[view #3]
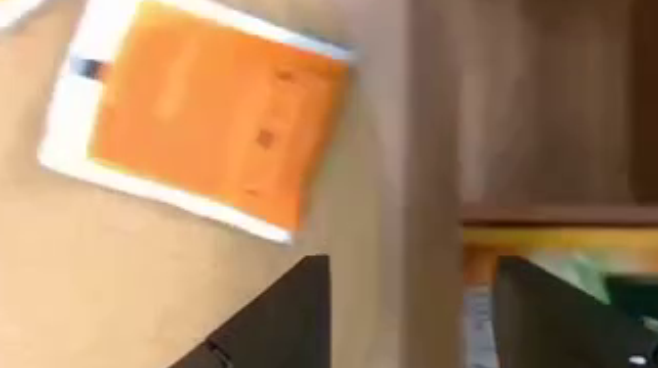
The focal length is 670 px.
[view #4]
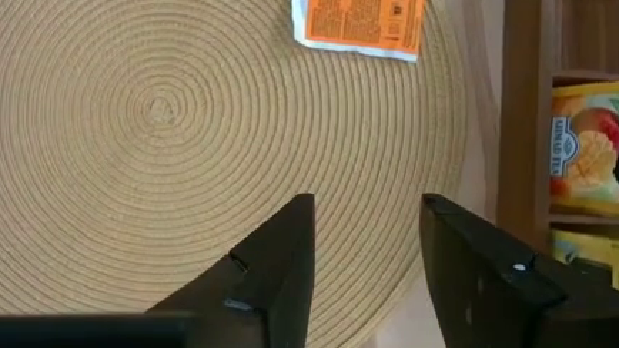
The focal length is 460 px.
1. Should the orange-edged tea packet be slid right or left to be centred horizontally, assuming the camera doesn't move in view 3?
right
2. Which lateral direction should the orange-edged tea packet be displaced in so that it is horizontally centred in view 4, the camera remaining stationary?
left
